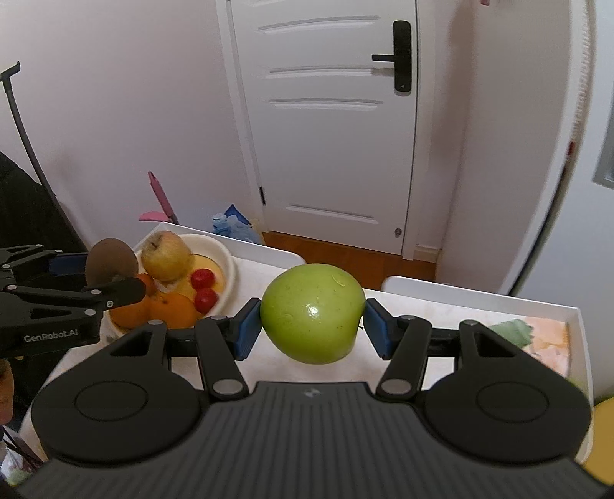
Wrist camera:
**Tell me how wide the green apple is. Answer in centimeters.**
4.5 cm.

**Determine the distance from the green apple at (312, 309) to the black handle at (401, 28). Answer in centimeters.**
104.1 cm.

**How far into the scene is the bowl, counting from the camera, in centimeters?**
41.7 cm.

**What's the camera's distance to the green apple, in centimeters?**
11.6 cm.

